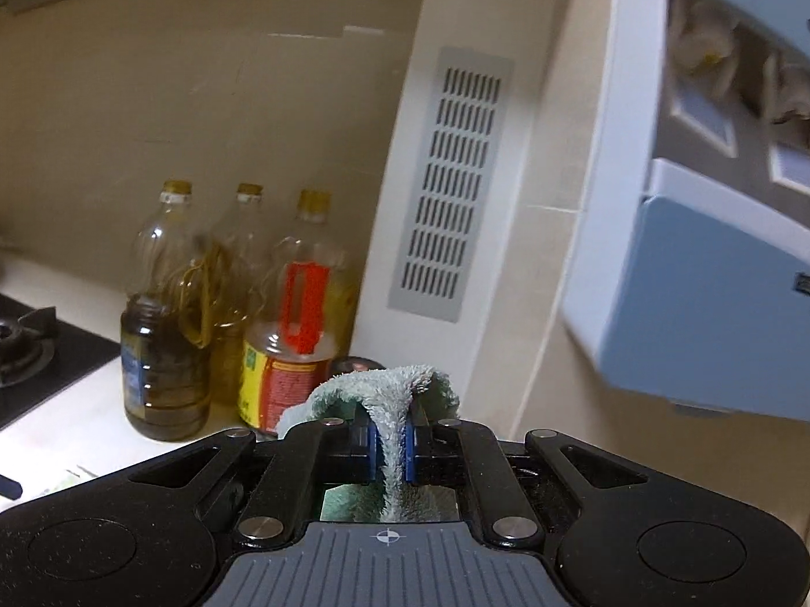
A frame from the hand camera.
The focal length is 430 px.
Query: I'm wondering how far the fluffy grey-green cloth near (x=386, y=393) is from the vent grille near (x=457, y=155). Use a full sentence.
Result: The fluffy grey-green cloth near (x=386, y=393) lies at a distance from the vent grille near (x=457, y=155) of about 37.5 cm.
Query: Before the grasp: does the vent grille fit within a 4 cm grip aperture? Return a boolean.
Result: False
